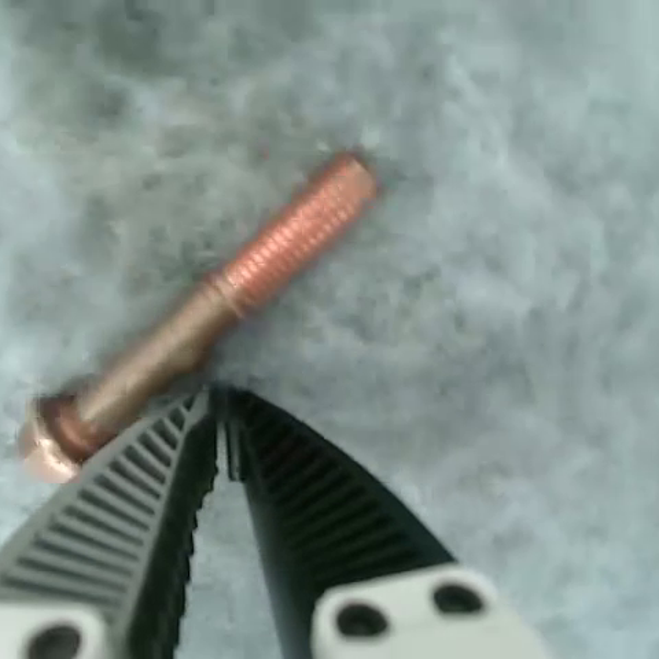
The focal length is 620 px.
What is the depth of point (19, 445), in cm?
11.8
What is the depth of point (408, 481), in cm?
12.8
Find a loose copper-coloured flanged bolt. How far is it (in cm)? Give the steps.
Position in the image: (205, 309)
Edge pixels: (27, 461), (363, 162)
Apparent size = √((363 − 27)² + (461 − 162)²) = 450 px
True size ≈ 7.9 cm
Depth = focal length × true size / apparent size = 620 × 7.9 / 450 = 10.9 cm
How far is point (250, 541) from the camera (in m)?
0.134
